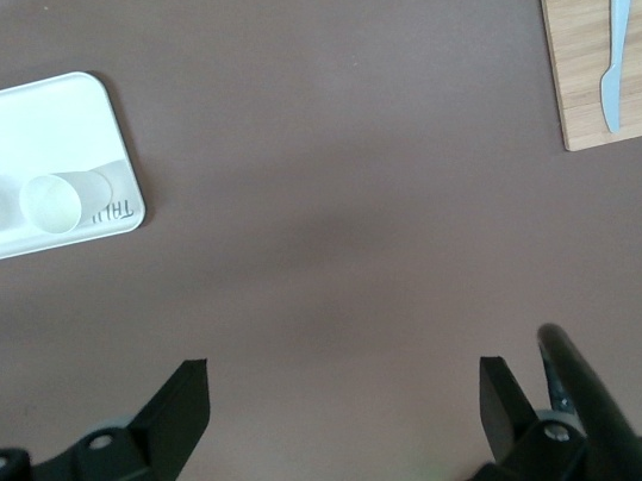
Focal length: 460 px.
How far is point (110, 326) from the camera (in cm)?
68.2
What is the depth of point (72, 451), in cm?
10.2
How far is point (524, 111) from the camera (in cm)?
58.7
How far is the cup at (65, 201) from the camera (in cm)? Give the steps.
Actual size ≈ 7.0 cm
Endpoints: (62, 173), (70, 230)
Size in pixels = √((70 - 62)² + (230 - 173)²) = 58 px
Distance = focal length · actual size / size in pixels = 460 · 7.0 / 58 = 55.5 cm
